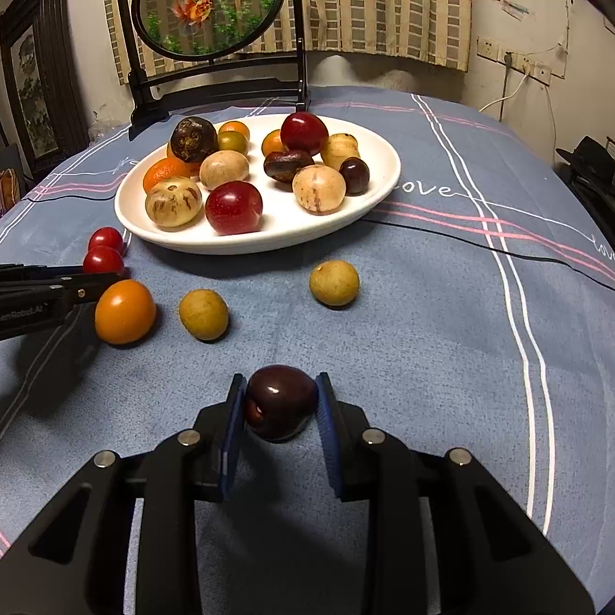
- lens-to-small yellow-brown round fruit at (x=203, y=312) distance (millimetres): 141
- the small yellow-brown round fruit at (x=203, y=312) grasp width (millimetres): 28
